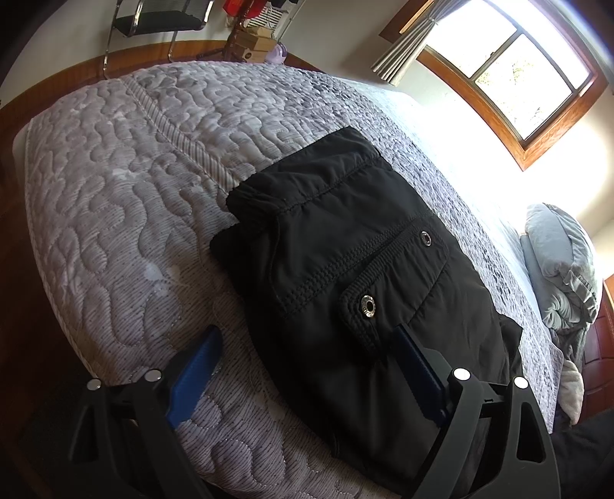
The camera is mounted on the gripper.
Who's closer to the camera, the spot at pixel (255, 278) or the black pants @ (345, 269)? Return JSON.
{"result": "spot at pixel (255, 278)"}
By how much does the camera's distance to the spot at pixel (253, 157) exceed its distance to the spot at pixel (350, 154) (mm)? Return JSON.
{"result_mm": 24}
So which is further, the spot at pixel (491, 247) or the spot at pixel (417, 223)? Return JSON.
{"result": "spot at pixel (491, 247)"}
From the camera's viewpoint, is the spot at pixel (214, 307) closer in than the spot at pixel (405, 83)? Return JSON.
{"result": true}
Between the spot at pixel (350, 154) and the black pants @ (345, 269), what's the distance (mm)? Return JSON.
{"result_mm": 87}
